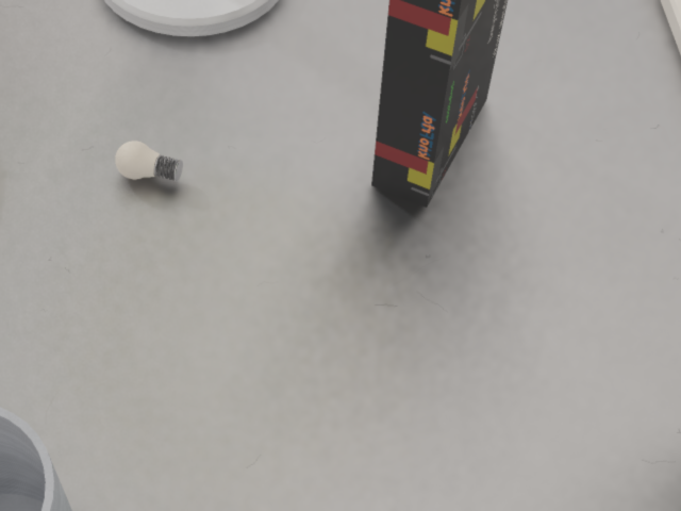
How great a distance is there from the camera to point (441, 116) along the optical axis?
518 mm

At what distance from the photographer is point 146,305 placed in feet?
1.755

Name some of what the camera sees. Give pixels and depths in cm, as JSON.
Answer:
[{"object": "bulb", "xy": [146, 163], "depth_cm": 56.7}]

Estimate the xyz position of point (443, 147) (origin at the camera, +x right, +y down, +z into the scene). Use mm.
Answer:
(52, -55, 553)

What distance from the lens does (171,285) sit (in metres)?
0.542

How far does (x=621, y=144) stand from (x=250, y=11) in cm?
22.9

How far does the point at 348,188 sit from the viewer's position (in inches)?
22.92

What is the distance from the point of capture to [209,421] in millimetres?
500

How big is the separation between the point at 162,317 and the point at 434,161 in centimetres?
15.6

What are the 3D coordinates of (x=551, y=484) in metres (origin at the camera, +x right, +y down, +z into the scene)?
(0.095, 0.103, 0.488)

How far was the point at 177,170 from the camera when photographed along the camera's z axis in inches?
22.37

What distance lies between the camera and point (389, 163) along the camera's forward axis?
56.2 centimetres

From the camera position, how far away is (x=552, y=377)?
0.520m
